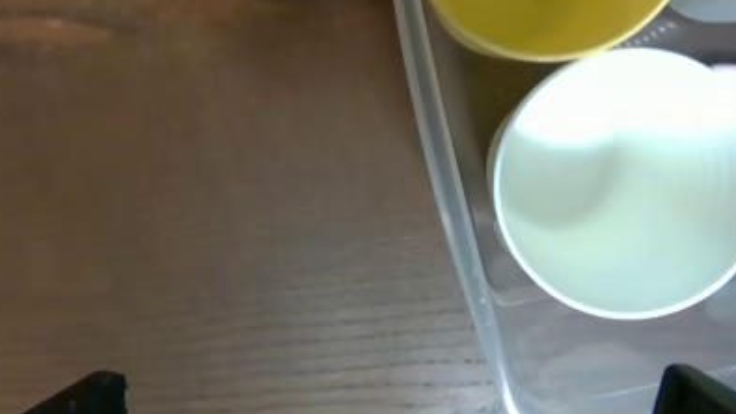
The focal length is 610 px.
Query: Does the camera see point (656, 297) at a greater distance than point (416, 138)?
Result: no
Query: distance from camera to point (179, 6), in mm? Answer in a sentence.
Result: The range from the camera to point (179, 6) is 248mm.
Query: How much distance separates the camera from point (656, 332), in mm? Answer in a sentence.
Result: The camera sees point (656, 332) at a depth of 261mm.
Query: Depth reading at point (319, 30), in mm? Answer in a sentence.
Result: The distance from the camera to point (319, 30) is 248mm.
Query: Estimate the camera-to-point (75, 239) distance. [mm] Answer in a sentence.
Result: Seen from the camera, point (75, 239) lies at a depth of 264mm.
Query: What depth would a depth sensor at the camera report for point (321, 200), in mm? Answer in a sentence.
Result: Along the camera's viewing axis, point (321, 200) is 258mm out.
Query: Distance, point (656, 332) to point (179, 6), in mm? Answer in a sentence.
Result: Going straight from point (656, 332) to point (179, 6) covers 245mm.
